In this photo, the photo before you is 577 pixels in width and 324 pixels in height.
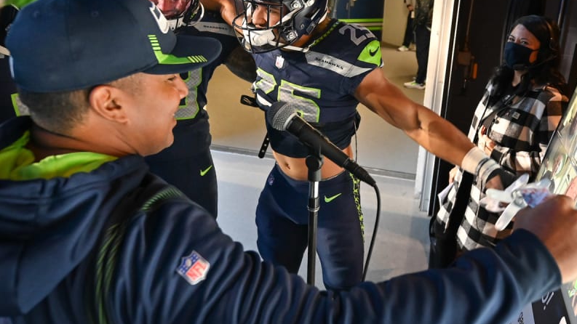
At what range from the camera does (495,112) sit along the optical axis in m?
2.22

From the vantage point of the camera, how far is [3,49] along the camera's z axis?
1.48 metres

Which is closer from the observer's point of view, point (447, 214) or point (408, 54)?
point (447, 214)

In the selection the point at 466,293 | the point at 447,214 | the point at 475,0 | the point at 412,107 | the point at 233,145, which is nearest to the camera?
the point at 466,293

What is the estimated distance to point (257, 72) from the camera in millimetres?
2385

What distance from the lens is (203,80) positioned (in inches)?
94.0

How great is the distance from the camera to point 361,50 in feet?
6.47

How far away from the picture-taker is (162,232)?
2.63 ft

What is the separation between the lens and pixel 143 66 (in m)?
0.93

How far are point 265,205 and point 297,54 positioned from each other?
73 cm

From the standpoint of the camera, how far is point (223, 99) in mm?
7145

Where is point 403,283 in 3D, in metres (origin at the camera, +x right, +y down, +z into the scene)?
(0.19, 0.20, 0.79)

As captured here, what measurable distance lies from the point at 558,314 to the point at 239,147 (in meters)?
4.34

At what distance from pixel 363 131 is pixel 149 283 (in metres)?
5.15

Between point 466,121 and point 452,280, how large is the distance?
2.88 metres

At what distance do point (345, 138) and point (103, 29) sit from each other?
144 cm

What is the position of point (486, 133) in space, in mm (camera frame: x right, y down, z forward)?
(928, -135, 2222)

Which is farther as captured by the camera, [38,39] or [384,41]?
[384,41]

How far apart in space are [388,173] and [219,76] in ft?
16.4

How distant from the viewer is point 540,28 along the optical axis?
7.04ft

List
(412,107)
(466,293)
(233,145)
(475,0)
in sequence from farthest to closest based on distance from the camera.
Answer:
(233,145) > (475,0) > (412,107) > (466,293)

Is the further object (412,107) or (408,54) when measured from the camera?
(408,54)

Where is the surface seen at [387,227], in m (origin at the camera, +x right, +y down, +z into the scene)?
(0.76, 0.51, 3.72)
